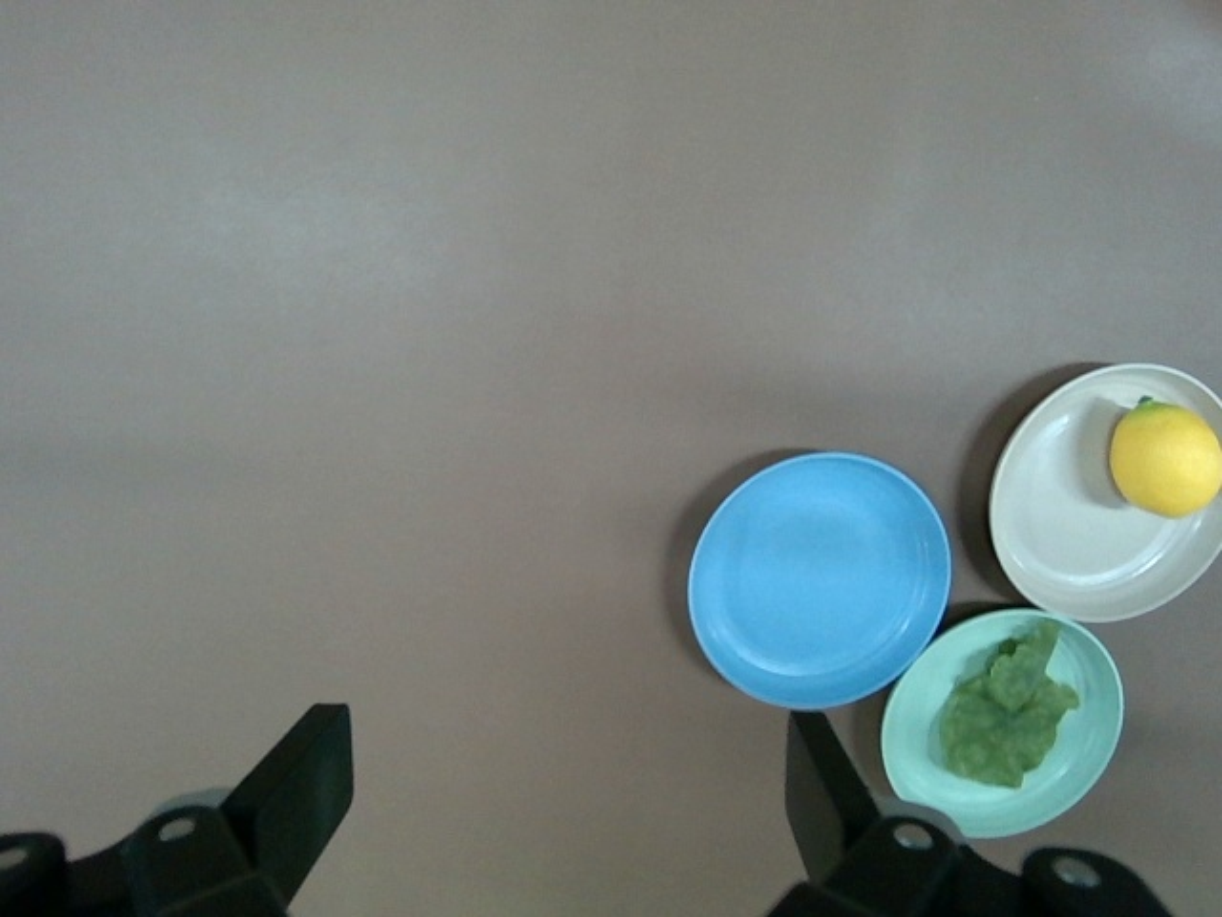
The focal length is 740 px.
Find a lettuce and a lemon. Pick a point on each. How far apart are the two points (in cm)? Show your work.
Lettuce: pixel (1003, 702), depth ≈ 57.2 cm
Lemon: pixel (1165, 459), depth ≈ 50.4 cm
Difference across the image ≈ 20.3 cm
Depth difference = 57.2 - 50.4 = 6.8 cm
Straight-line distance = sqrt(difference across the image^2 + depth difference^2) = sqrt(20.3^2 + 6.8^2) = 21.4 cm
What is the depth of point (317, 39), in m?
0.472
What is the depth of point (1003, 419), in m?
0.553
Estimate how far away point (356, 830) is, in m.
0.587
